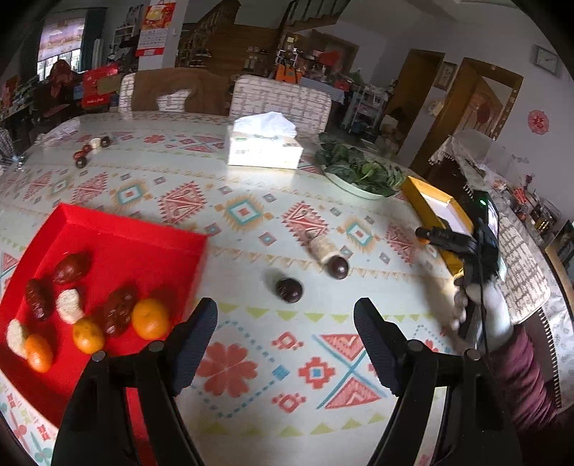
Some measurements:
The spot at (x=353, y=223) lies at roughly 35.7cm from the camera.
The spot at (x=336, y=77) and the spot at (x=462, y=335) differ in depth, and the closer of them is the spot at (x=462, y=335).
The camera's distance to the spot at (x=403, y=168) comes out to 69.8cm.
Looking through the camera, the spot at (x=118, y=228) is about 20.3cm away.
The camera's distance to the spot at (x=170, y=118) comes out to 49.3cm.
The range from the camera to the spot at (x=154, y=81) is 57.6cm.
